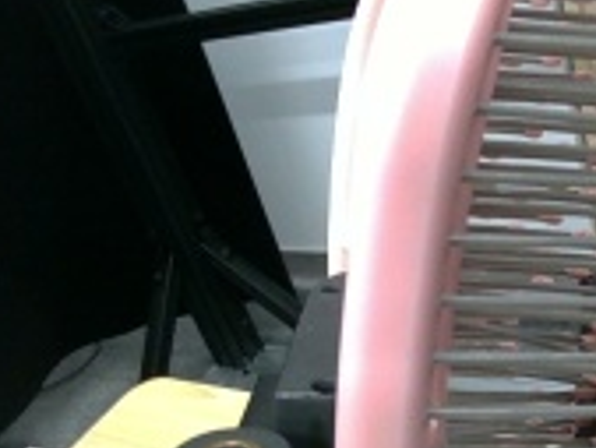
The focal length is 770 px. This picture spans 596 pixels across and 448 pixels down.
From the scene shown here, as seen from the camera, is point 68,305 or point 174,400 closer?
point 174,400

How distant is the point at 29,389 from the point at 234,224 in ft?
1.630

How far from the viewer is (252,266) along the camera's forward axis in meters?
1.566

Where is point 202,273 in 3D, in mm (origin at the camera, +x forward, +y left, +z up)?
(1556, 181, -100)

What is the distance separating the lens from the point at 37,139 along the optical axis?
4.844 feet

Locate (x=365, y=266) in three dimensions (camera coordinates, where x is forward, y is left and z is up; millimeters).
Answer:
(68, -6, -4)

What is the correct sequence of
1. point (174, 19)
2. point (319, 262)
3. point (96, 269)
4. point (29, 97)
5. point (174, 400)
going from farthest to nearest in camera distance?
point (319, 262) > point (96, 269) > point (29, 97) > point (174, 19) > point (174, 400)

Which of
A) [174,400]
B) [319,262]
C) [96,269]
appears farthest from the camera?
[319,262]

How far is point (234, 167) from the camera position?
1.475m

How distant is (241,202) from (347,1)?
0.558 m

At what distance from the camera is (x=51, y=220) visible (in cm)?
151.7

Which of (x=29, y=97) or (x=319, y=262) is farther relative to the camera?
(x=319, y=262)

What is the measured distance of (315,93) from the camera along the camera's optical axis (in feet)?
4.995

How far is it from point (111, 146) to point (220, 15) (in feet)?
1.281

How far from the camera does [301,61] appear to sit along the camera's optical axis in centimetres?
150.5

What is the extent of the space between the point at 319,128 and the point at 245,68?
18.7cm

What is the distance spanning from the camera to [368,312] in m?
0.068

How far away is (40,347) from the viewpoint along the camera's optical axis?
153.2cm

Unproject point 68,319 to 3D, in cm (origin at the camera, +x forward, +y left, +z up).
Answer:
(157.2, 43.9, -18.9)

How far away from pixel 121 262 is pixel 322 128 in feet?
1.624

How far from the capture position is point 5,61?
4.666 feet

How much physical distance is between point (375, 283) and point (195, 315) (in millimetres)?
1575
